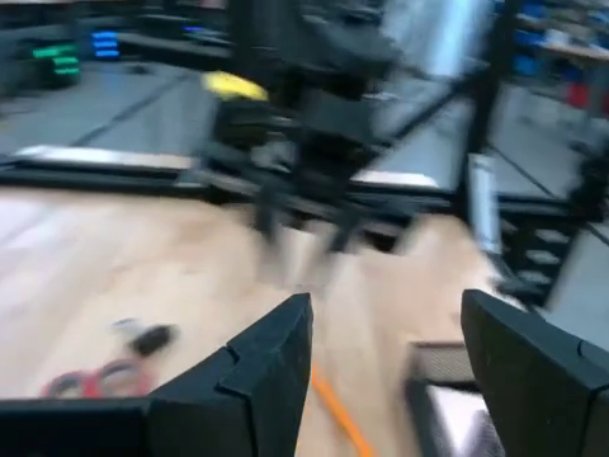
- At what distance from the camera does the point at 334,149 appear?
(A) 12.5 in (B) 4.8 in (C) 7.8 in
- (A)
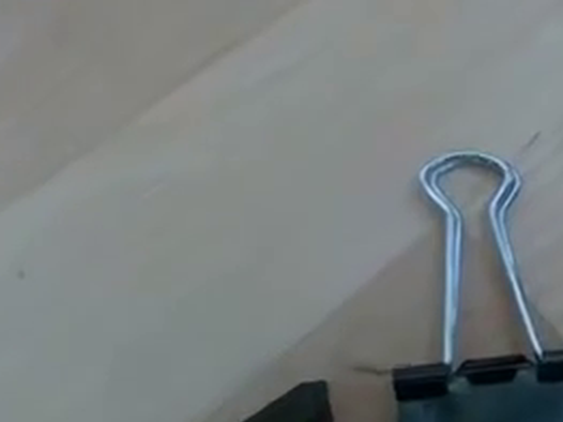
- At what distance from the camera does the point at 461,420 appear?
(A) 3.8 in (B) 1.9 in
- (A)
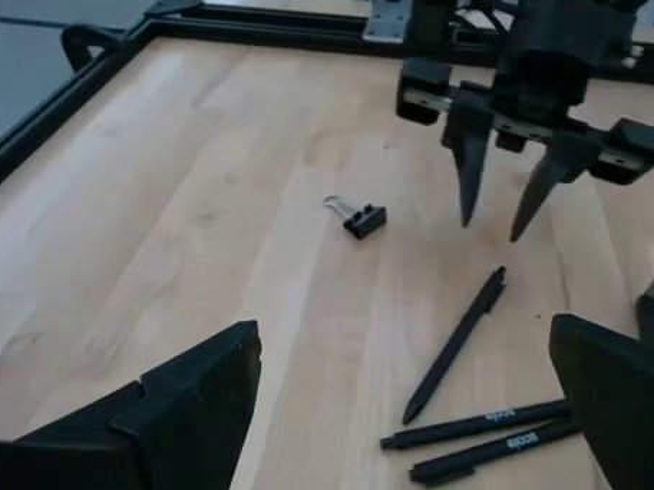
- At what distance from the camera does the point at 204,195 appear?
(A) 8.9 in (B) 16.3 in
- (B)
